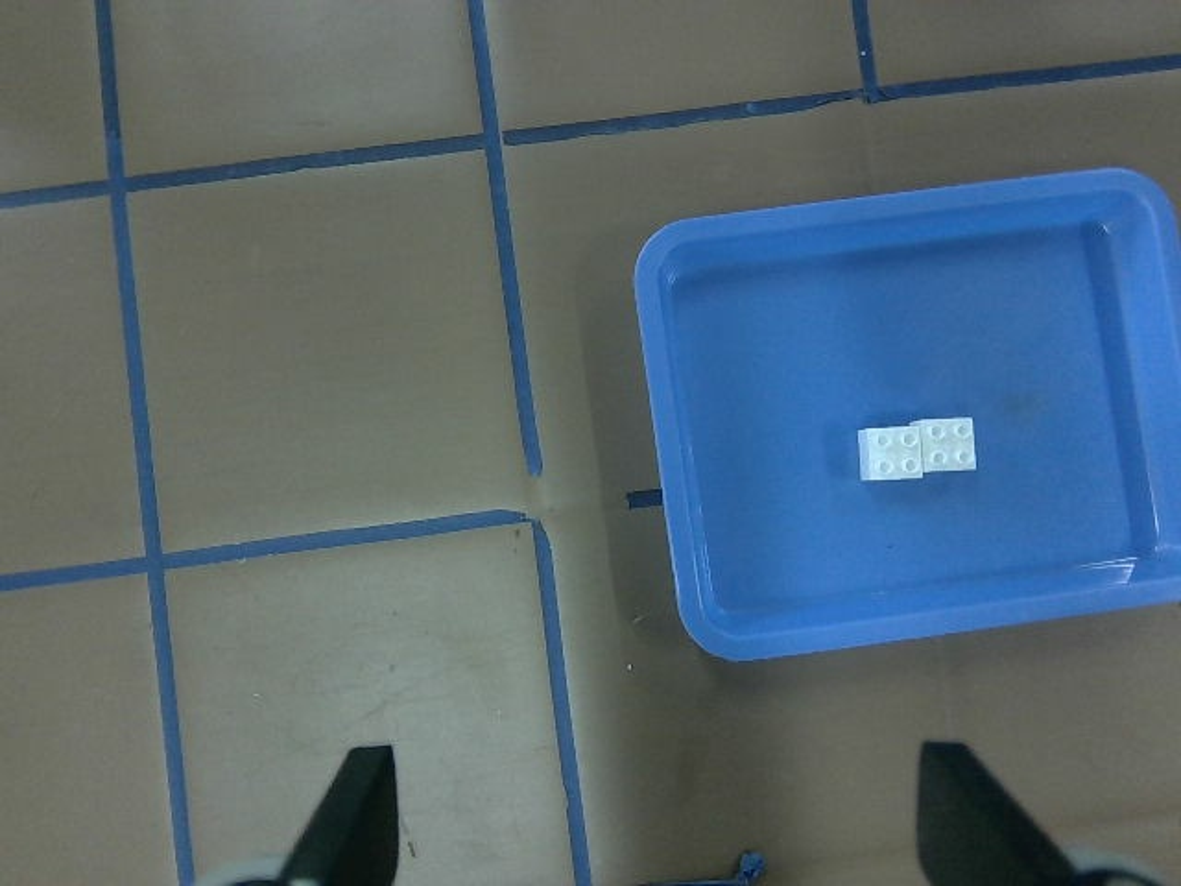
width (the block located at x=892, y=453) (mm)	35
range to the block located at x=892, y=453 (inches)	20.4
